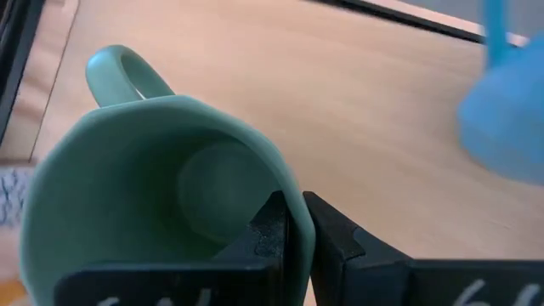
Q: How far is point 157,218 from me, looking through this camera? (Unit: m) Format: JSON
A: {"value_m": 0.139}
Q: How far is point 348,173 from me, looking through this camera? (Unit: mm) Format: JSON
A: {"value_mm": 196}
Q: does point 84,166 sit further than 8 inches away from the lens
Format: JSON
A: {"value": false}
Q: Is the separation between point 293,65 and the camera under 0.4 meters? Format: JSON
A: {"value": true}
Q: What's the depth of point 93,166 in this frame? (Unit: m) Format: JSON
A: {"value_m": 0.106}
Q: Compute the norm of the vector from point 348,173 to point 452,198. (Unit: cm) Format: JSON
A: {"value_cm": 7.1}
